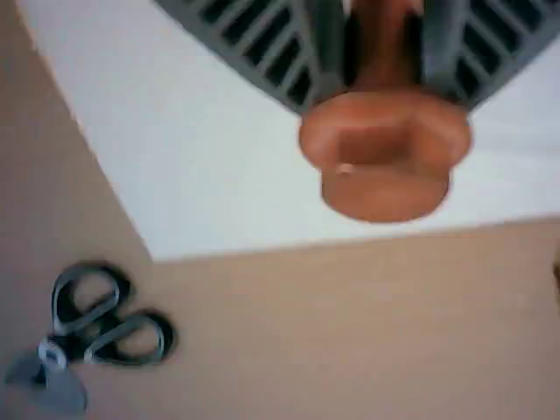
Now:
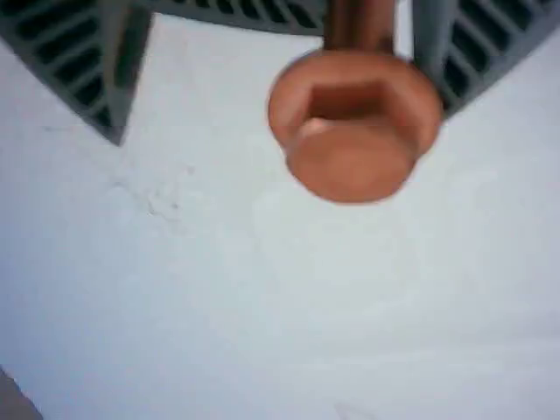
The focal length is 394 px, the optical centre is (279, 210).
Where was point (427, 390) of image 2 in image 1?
out of view
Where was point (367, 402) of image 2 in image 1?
out of view
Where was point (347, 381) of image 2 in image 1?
out of view
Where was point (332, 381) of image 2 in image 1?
out of view
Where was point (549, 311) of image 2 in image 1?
out of view
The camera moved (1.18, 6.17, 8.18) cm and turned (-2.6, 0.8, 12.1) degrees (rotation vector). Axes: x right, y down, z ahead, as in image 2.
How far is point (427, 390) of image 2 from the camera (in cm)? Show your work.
Same point in image 1: out of view, so can't triangulate
Depth by eye ≈ 23.9 cm
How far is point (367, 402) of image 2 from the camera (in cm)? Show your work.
Same point in image 1: out of view, so can't triangulate
Depth by eye ≈ 22.9 cm
